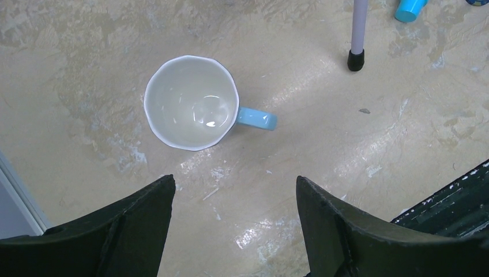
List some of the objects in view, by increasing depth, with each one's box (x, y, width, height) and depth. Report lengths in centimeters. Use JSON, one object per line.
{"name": "grey metal pole", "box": [348, 0, 20, 72], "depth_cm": 29.7}
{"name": "light blue cup", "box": [144, 55, 133, 96], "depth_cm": 29.8}
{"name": "black plastic part", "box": [347, 50, 18, 22], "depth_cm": 30.0}
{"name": "black plastic part", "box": [391, 160, 98, 78], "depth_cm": 31.6}
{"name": "grey panel", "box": [0, 152, 52, 87], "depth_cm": 34.7}

